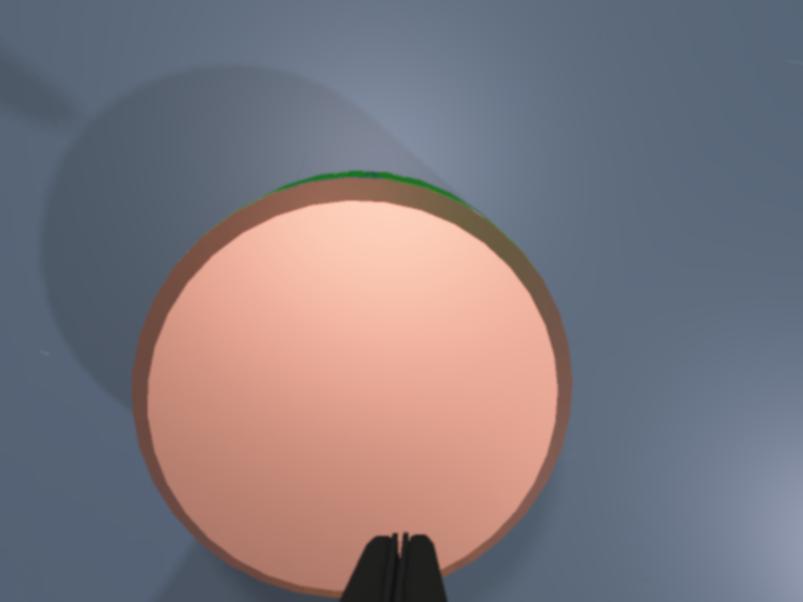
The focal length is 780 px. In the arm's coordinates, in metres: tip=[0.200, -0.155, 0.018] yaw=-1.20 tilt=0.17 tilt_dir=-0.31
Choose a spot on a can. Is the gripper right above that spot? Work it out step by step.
Can: pixel (350, 380)
Where the gripper would land: (395, 424)
Error right in the image ≈ -0.008 m
Error up in the image ≈ 0.010 m
Image right, in the arm's axes = (cos(yaw), sin(yaw)) = (cos(-1.20), sin(-1.20)) = (0.362, -0.932)
Image up, in the arm's axes = (-sin(yaw), cos(yaw)) = (0.932, 0.362)
Move = error right * image right + error up * image up = -0.008 * (0.362, -0.932) + 0.010 * (0.932, 0.362) = (0.006, 0.011) m
New position = tip + move = (0.200, -0.155) + (0.006, 0.011) = (0.206, -0.144) m
Distance to move = sqrt(0.006^2 + 0.011^2) = 0.013 m
Lined up (within 0.02 m)? 0.013 < 0.02, so yes
